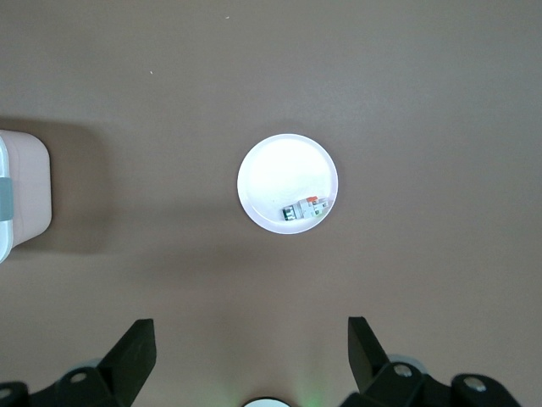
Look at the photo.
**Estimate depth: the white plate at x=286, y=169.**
around 24.1 inches

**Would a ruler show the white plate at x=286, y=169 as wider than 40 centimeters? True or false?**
false

